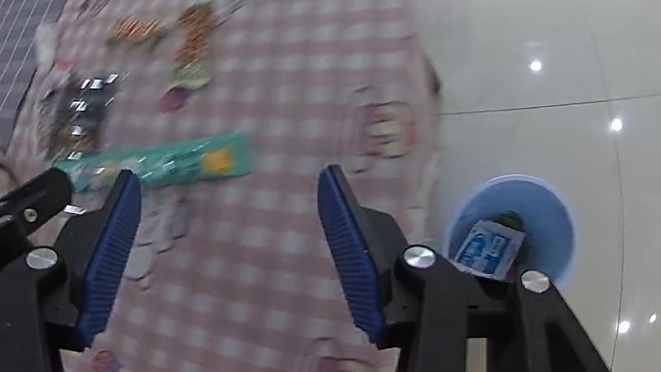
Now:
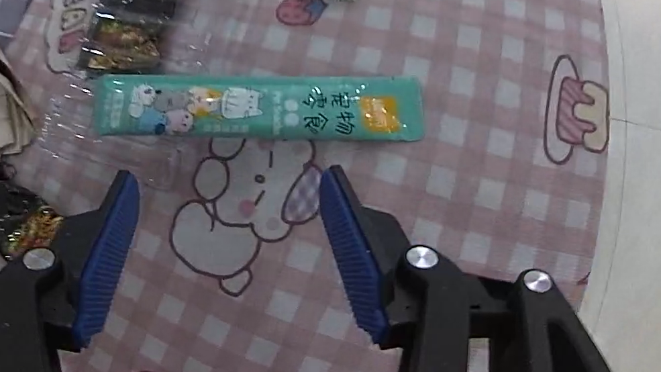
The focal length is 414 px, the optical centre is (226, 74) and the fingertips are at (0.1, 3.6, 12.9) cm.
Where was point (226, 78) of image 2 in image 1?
[131, 152]
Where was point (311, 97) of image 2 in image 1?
[173, 156]
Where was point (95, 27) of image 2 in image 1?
[56, 131]
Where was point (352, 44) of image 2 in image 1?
[205, 116]
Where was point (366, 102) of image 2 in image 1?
[208, 154]
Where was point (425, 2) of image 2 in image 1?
[255, 74]
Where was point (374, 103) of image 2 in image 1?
[214, 153]
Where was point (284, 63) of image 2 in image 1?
[164, 137]
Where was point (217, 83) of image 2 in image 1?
[125, 156]
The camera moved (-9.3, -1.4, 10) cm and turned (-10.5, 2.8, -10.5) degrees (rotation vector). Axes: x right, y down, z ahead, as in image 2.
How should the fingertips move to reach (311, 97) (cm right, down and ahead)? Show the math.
Same point in image 1: (173, 156)
Lens distortion: small
Without the rotation = (173, 156) rotated by (10.5, -2.8, 10.5) degrees = (146, 67)
Parallax in x = 146 − 311 = -165 px
Pixels from centre = 146 − 226 = -80 px
Depth = (focal length × move right − pixels from centre × move ahead) / parallax = (414 × (-9.3) − (-80) × 10) / (-165) = (-3850.2 − (-800)) / (-165) = -3050.2 / (-165) = 18.5 cm
Right of the camera = (x − centre x) × depth / focal length = (311 − 226) × 18.5 / 414 = 3.8 cm
Down from the camera = (y − centre y) × depth / focal length = (97 − 74) × 18.5 / 414 = 1.0 cm
From the fingertips = (right, down, depth) − fingertips = (3.8, 1.0, 18.5) − (0.1, 3.6, 12.9) = (3.7, -2.6, 5.6) cm
Is that point where the fingertips would close? no
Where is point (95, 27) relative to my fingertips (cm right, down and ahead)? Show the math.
Same point in image 1: (56, 131)
Lens distortion: too large to triangulate
Depth by eye ≈ 23.6 cm
Right of the camera ≈ -7.8 cm
Down from the camera ≈ -2.8 cm
From the fingertips = (right, down, depth) − fingertips = (-7.8, -2.8, 23.6) − (0.1, 3.6, 12.9) = (-7.9, -6.4, 10.7) cm
Is that point where the fingertips would close? no
